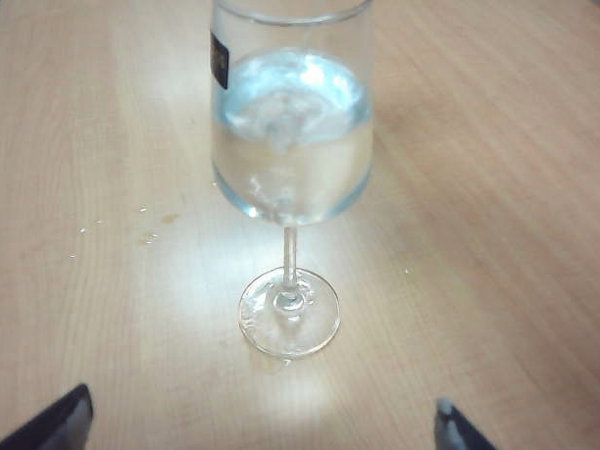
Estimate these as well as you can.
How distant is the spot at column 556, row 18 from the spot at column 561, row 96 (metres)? About 0.223 m, straight-line.
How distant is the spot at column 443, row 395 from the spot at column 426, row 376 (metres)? About 0.015 m, straight-line.
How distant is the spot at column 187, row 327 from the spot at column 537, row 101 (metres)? About 0.455 m, straight-line.
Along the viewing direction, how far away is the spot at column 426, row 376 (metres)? About 0.292 m.
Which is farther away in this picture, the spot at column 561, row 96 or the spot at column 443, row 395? The spot at column 561, row 96 is further.
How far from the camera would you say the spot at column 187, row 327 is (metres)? Close to 0.311 m.
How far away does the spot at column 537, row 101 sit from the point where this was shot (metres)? Somewhere near 0.509 m.
